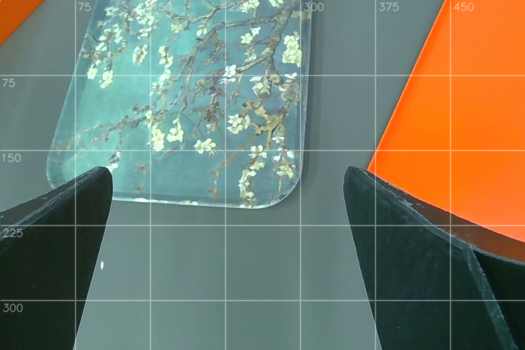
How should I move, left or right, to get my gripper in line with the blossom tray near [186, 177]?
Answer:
left
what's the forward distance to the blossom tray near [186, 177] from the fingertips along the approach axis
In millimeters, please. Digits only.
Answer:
146
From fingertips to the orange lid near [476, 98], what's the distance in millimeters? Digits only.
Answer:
324
